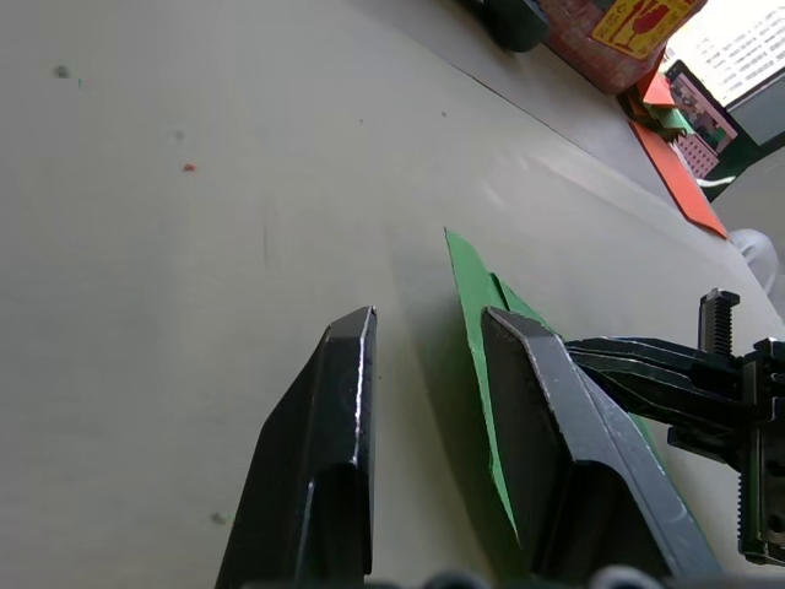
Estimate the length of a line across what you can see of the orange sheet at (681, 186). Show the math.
True size ≈ 16.1 cm
Edge pixels: (645, 127), (709, 230)
Size in the image = sqrt((709 - 645)^2 + (230 - 127)^2) = 121 px
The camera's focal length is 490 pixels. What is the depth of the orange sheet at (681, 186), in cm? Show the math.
Distance = focal length * true size / size in the image = 490 * 16.1 / 121 = 65.2 cm
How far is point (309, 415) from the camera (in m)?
0.066
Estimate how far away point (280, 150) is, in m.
0.179
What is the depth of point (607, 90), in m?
0.586
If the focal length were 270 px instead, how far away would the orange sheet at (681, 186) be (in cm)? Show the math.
Distance = focal length * true size / size in the image = 270 * 16.1 / 121 = 35.9 cm
